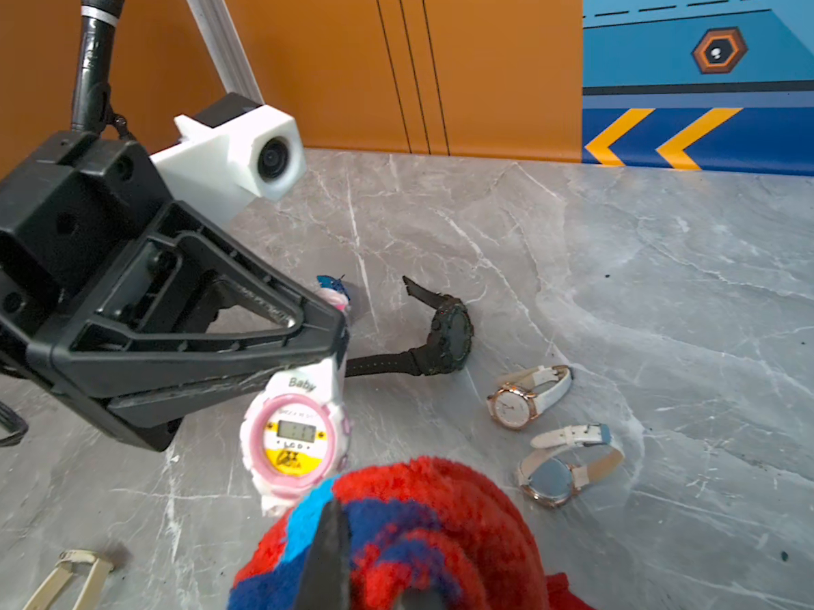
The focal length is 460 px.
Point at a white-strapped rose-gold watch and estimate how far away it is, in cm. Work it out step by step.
Position in the image: (519, 404)
Opposite edges: (493, 419), (562, 365)
Size in pixels = √((562 − 493)² + (419 − 365)²) = 88 px
Actual size ≈ 6.9 cm
Distance from the camera = focal length × actual size / size in pixels = 460 × 6.9 / 88 = 36.1 cm
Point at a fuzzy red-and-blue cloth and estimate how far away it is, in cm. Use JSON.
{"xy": [437, 529], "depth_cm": 8.3}
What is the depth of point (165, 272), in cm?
15.9
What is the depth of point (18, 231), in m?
0.127
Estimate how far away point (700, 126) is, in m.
0.521
